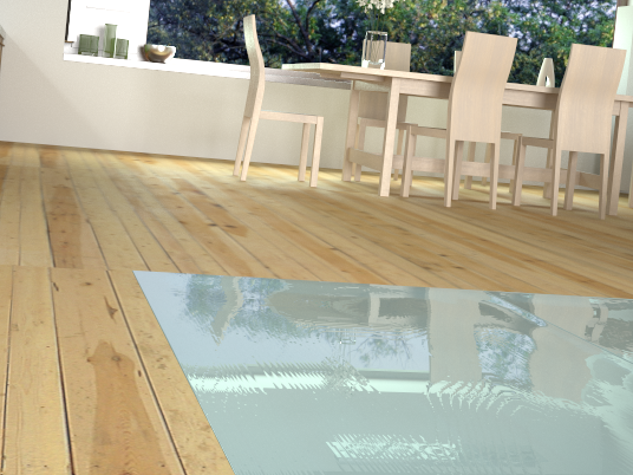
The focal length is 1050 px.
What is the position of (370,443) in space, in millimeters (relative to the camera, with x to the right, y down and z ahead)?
(87, 334, 1763)

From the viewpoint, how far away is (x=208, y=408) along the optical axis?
1.85 meters

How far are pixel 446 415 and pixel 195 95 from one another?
6270mm

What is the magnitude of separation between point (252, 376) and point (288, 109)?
6.23 metres

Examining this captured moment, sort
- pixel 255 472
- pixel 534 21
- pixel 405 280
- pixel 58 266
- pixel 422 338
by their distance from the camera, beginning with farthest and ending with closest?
pixel 534 21 > pixel 405 280 > pixel 58 266 > pixel 422 338 > pixel 255 472

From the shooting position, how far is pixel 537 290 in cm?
349

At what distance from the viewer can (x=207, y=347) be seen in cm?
226

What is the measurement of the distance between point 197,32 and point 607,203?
354 cm

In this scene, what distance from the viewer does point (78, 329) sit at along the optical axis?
230 centimetres

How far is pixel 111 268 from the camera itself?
9.99 feet

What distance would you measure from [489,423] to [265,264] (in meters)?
1.56

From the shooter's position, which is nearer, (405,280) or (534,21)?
(405,280)

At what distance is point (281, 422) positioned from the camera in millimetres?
1820

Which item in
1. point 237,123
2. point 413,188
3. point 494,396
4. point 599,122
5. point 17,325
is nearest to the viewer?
point 494,396

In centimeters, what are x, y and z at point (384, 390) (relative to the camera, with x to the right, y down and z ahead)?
(13, 29, 209)

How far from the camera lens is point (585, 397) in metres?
2.20

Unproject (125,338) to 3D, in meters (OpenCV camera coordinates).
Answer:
(-0.41, 0.21, 2.27)

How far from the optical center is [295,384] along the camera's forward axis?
6.75 ft

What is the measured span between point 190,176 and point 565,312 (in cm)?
355

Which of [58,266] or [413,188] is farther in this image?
[413,188]

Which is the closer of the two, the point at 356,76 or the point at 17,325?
the point at 17,325

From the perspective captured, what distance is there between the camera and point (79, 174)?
5734 mm

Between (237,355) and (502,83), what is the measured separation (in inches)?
169
